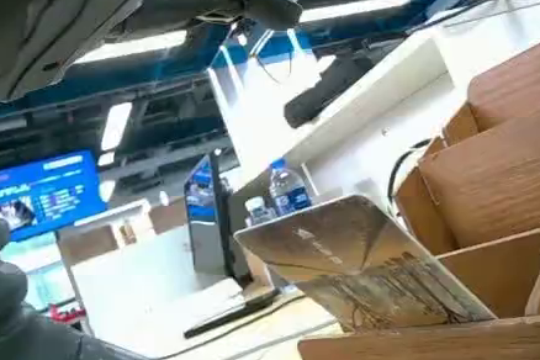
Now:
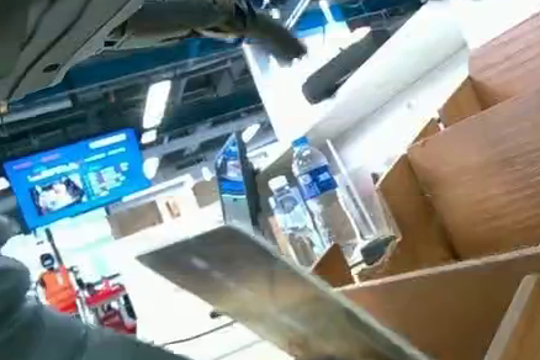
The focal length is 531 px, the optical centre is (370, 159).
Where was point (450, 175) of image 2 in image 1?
[458, 184]
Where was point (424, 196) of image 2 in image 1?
[433, 203]
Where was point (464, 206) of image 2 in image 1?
[470, 211]
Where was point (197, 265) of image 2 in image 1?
[301, 235]
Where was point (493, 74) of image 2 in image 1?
[490, 99]
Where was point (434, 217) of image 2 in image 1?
[441, 222]
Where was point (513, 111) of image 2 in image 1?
[515, 129]
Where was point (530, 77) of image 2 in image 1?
[523, 102]
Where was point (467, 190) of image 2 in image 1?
[473, 197]
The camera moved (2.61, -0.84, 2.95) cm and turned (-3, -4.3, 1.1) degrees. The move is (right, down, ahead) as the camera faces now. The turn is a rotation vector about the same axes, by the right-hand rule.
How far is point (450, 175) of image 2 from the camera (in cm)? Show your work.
In image 1: (458, 184)
Lens distortion: small
Corrected for the turn = (458, 184) rotated by (3, 4.3, -1.1) degrees = (500, 154)
Parallax in x = 500 − 450 = 50 px
Pixels from centre = 500 − 370 = 130 px
Depth = (focal length × move right − pixels from centre × move ahead) ÷ parallax = (531 × 2.61 − 130 × 2.95) ÷ 50 = (1385.91 − 383.5) ÷ 50 = 1002.41 ÷ 50 = 20.0 cm
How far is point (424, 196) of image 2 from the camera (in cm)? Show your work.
In image 1: (433, 203)
Lens distortion: small
Corrected for the turn = (433, 203) rotated by (3, 4.3, -1.1) degrees = (474, 174)
Parallax in x = 474 − 424 = 50 px
Pixels from centre = 474 − 370 = 104 px
Depth = (focal length × move right − pixels from centre × move ahead) ÷ parallax = (531 × 2.61 − 104 × 2.95) ÷ 50 = (1385.91 − 306.8) ÷ 50 = 1079.11 ÷ 50 = 21.6 cm
